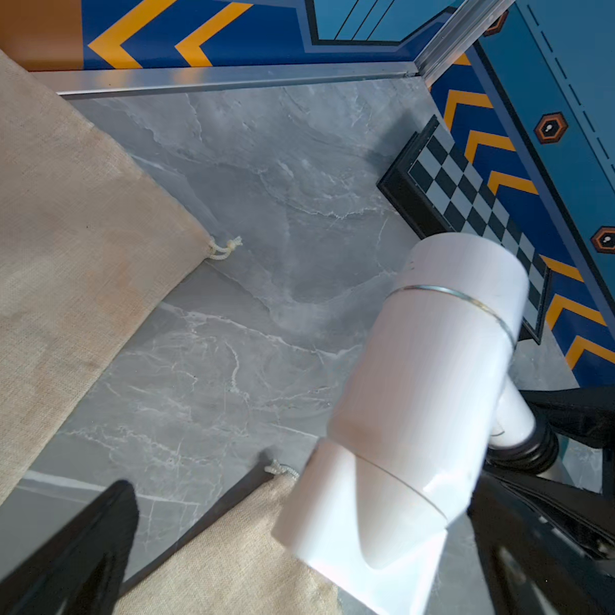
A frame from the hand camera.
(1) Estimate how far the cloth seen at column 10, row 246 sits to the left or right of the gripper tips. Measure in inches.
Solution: I need to move sideways to line up with the cloth seen at column 10, row 246, and the move is 8 inches to the left.
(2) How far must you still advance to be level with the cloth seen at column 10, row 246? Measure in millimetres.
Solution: Along the gripper's pointing direction, the cloth seen at column 10, row 246 lies ahead of the fingertips by 166 millimetres.
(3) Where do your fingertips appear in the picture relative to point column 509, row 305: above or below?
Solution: The fingertips appear below point column 509, row 305 in the picture.
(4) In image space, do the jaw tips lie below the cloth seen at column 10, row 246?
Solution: Yes.
